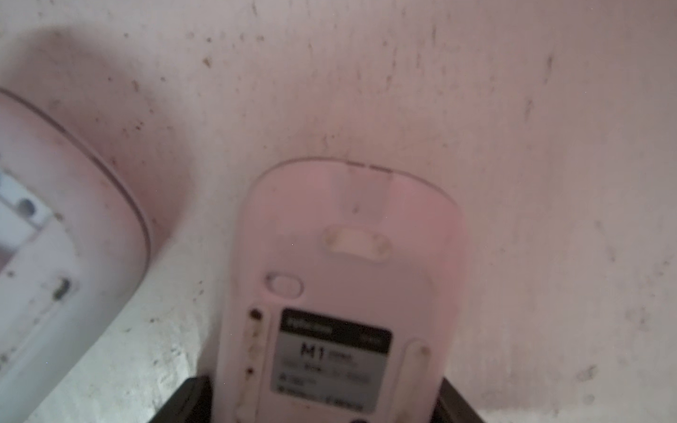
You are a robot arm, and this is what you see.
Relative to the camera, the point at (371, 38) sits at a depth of 7.9 cm.
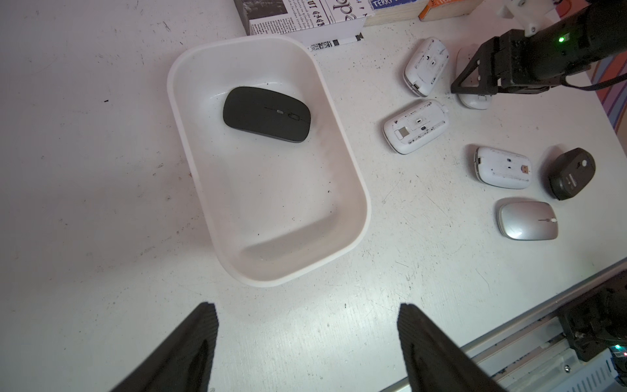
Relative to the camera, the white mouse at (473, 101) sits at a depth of 37.2 cm.
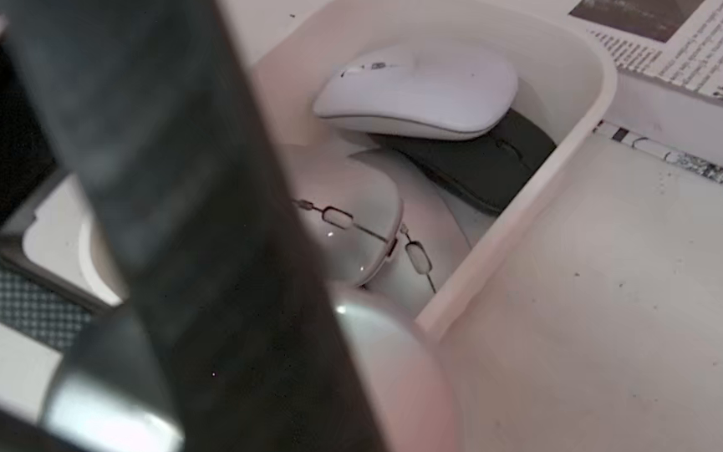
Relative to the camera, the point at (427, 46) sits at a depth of 35.0 cm.
